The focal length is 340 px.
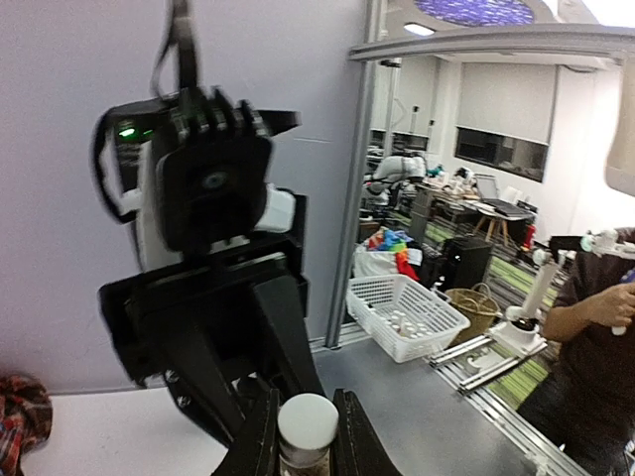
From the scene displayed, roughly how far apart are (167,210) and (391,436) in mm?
700

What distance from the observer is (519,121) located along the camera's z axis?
13.348ft

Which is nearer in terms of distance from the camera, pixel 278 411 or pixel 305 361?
pixel 278 411

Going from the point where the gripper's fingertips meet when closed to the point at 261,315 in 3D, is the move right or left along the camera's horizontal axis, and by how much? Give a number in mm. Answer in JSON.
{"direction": "left", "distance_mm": 19}

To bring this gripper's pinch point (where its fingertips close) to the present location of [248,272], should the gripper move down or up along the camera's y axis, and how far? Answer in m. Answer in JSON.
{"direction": "up", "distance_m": 0.035}

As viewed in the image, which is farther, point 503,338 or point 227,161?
point 503,338

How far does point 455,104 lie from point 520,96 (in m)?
1.206

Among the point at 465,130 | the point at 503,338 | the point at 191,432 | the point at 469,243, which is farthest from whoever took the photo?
the point at 465,130

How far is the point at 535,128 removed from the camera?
3862 millimetres

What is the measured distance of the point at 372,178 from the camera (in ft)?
7.005

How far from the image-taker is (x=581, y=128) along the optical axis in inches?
127.95

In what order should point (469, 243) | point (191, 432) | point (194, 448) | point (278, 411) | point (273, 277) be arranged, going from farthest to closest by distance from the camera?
point (469, 243), point (191, 432), point (194, 448), point (273, 277), point (278, 411)

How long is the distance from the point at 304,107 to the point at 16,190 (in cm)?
57.6

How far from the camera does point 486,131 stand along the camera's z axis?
4.601 metres

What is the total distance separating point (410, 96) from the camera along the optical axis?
4851 millimetres

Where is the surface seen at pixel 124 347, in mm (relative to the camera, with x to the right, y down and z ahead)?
(-82, 51, 129)

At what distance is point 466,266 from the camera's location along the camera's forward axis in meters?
2.515

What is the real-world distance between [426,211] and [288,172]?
2547 mm

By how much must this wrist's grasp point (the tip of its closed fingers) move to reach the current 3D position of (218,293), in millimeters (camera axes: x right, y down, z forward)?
(-37, -27, 39)

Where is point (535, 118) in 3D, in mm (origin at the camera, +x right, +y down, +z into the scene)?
(3167, -1591, 3824)

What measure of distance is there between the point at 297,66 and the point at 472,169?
517.0cm

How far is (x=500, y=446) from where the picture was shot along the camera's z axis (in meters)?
0.552

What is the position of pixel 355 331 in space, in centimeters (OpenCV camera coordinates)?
(13.5, 29.0, 94.9)

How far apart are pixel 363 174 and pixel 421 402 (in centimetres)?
54.7

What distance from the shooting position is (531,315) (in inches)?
33.31

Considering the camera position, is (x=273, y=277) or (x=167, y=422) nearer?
(x=273, y=277)

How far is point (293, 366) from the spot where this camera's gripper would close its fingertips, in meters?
0.026
